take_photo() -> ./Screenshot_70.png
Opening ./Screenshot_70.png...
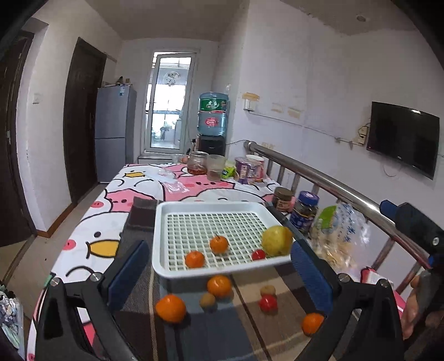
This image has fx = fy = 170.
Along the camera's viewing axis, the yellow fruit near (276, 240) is 32.0 centimetres out.
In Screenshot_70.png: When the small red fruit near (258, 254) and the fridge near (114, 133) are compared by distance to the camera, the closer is the small red fruit.
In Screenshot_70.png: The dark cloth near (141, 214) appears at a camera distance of 44.4 centimetres.
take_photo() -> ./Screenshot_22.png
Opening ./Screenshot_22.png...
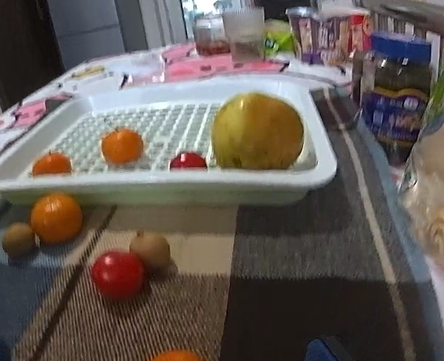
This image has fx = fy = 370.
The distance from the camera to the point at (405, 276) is 20.6 centimetres.
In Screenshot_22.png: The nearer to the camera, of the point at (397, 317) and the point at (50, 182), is the point at (397, 317).
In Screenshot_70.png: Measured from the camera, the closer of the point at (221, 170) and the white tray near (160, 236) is the white tray near (160, 236).
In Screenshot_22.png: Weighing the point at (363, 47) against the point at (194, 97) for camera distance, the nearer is the point at (194, 97).
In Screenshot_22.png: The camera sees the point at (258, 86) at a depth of 45.3 centimetres.
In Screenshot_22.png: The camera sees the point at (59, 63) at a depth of 245.8 centimetres.
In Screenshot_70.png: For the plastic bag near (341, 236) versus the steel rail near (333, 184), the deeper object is the steel rail.
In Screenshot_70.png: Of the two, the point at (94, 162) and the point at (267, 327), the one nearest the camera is the point at (267, 327).
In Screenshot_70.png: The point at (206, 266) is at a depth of 30.4 centimetres.
